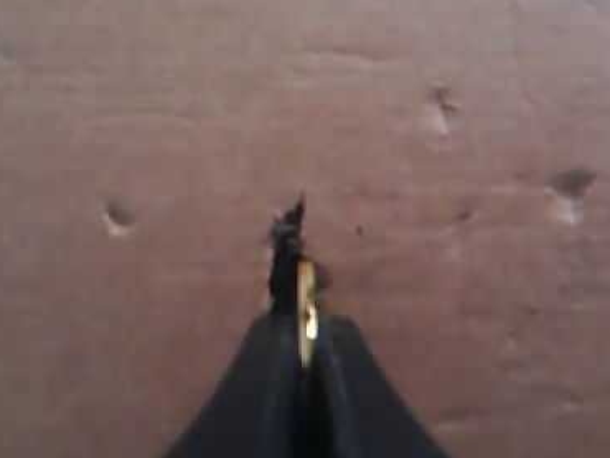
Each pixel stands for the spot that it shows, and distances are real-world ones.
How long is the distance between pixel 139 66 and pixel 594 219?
85 millimetres

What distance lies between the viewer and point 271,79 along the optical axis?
0.481 feet

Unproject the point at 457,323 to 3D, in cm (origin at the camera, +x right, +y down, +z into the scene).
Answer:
(2.5, 1.6, 13.6)

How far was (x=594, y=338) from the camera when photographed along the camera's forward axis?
135 mm

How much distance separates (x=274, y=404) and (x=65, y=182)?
0.071m

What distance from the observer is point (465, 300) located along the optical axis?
0.450 ft

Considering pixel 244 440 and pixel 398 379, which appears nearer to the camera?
pixel 244 440

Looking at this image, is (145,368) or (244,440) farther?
(145,368)

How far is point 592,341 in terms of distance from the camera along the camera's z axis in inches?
5.32

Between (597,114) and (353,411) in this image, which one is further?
(597,114)

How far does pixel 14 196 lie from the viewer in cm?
14.4

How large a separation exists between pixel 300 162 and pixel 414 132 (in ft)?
0.069

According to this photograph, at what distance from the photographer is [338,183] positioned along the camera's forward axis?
0.142 metres

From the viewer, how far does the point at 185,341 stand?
0.452 ft

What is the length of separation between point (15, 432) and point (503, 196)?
0.296ft

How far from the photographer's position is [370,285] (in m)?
0.138

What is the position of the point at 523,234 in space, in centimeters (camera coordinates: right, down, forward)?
(3.7, 0.1, 13.9)

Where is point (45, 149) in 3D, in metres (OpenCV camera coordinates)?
(-0.047, -0.014, 0.145)

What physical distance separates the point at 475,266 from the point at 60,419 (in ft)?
0.240

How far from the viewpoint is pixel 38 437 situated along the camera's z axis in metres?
0.136

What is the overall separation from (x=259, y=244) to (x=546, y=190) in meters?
0.050
